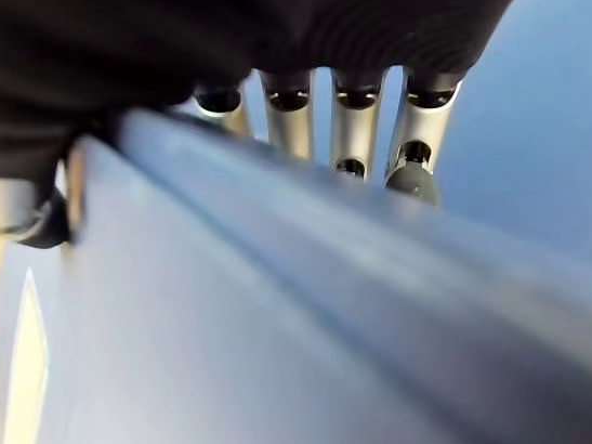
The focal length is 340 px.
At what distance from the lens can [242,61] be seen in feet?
0.240

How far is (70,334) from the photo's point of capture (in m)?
0.130

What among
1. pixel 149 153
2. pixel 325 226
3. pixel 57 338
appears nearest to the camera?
pixel 325 226

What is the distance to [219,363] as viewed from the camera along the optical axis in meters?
0.075

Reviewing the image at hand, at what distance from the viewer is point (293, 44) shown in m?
0.073

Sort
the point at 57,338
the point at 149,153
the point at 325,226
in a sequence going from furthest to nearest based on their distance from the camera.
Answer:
the point at 57,338 > the point at 149,153 > the point at 325,226

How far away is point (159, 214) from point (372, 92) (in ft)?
0.220

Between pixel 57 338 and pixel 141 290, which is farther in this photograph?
pixel 57 338

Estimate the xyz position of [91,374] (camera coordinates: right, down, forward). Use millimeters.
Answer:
(-74, 55, 118)

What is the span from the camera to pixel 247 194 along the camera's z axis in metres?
0.067

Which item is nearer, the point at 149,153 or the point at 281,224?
the point at 281,224

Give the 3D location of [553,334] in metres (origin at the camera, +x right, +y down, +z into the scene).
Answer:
(0.035, 0.015, 0.047)

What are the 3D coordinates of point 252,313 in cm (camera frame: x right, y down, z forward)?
(-0.9, 1.9, 6.8)

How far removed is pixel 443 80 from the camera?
8.7 cm

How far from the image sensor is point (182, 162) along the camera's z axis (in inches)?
3.22

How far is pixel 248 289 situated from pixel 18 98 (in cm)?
6.3

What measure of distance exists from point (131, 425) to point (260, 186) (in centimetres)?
8.8

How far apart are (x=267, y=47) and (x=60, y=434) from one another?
16.9cm

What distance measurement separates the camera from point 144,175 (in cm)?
9.0

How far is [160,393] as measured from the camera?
0.090 meters

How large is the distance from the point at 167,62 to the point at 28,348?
17.5 cm

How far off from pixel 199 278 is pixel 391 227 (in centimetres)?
4.5
